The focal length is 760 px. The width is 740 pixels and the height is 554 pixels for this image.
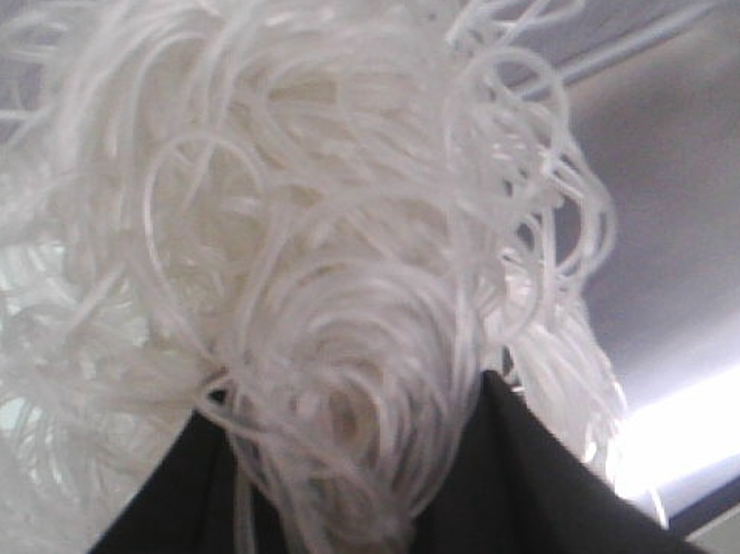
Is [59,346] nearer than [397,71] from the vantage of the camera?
No

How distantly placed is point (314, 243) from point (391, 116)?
0.03m

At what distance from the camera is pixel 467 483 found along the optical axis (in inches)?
3.47

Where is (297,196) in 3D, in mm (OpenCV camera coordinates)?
(-11, -12, 112)

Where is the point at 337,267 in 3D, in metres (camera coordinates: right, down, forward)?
(-0.004, -0.001, 0.103)

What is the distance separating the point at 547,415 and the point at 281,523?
10.7 cm

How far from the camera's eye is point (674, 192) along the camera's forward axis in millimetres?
275

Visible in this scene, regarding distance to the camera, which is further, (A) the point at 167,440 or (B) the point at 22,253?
(B) the point at 22,253

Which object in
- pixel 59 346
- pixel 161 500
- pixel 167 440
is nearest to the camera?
pixel 161 500

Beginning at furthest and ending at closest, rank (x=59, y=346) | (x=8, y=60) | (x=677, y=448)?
(x=8, y=60)
(x=677, y=448)
(x=59, y=346)

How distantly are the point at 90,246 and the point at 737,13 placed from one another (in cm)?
30.9

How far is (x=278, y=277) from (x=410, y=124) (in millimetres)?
35

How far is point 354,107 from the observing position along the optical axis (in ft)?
0.40

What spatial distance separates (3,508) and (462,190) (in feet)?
0.52

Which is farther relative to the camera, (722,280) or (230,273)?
(722,280)

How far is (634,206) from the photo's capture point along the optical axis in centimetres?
27.0

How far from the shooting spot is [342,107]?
11.6 centimetres

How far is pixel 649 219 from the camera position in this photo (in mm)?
269

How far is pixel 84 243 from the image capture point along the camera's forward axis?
0.16 metres

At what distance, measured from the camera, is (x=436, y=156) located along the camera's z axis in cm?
12.1

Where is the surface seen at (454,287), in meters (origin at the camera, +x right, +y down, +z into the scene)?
(0.012, 0.002, 0.108)

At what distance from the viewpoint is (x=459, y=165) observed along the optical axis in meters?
0.13

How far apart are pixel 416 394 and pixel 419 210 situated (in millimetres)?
30
